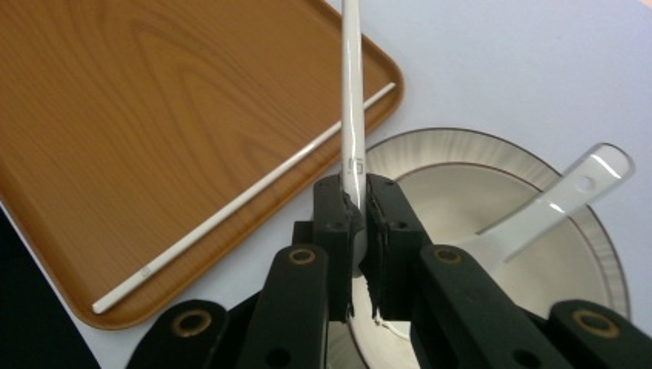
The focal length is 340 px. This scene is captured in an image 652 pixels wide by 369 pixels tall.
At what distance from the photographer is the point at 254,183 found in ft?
0.75

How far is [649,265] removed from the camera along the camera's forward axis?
8.72 inches

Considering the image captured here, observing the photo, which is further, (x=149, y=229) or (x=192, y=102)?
(x=192, y=102)

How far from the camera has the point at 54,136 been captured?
23.6 centimetres

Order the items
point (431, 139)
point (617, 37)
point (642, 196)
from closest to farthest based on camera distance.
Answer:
point (431, 139), point (642, 196), point (617, 37)

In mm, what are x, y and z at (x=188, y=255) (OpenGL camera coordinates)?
(-87, -46, -212)

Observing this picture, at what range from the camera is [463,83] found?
0.26 metres

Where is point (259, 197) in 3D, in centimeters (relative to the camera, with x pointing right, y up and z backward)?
(-4.4, -0.9, -22.4)

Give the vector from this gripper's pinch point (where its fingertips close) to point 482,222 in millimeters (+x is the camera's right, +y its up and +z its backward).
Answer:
(74, -14, -63)

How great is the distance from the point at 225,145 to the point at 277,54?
85 millimetres

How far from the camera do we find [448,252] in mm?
72

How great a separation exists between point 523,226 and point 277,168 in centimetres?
14.9

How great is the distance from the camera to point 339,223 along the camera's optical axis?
79mm

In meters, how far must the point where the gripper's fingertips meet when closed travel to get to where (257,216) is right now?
0.12

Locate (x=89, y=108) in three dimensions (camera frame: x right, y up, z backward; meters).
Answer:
(-0.172, 0.055, -0.243)

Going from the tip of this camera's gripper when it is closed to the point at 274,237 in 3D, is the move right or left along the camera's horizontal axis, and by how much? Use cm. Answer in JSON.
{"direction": "left", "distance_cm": 4.2}

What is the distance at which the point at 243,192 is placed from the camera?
22.5cm

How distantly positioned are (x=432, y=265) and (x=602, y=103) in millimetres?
286

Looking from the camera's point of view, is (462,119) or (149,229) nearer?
(149,229)

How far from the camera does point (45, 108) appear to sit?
24.2 cm

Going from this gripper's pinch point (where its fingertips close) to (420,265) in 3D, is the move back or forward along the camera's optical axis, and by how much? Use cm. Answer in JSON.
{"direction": "back", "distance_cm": 4.2}

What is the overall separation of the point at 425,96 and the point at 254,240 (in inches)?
6.56

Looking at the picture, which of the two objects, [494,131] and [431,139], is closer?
[431,139]

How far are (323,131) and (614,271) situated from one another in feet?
0.64

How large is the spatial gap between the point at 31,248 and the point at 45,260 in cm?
1.2

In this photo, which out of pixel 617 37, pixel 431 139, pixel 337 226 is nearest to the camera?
pixel 337 226

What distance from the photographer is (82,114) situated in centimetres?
24.1
